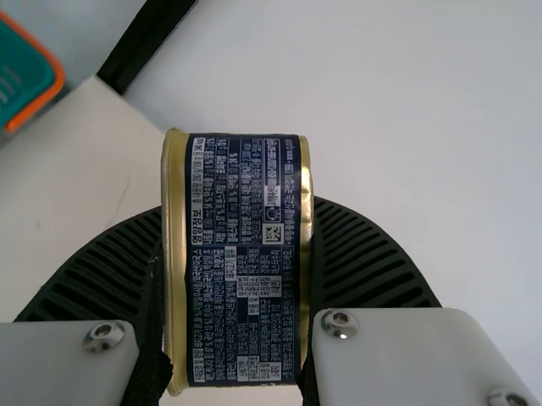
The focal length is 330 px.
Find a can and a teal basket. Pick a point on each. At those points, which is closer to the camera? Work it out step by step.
Can: pixel (238, 209), depth ≈ 10.3 cm
Teal basket: pixel (27, 74), depth ≈ 34.2 cm
Depths: 10.3 < 34.2
Closer: can
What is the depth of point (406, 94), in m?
0.439
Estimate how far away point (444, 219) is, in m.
0.576
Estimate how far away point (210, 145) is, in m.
0.103
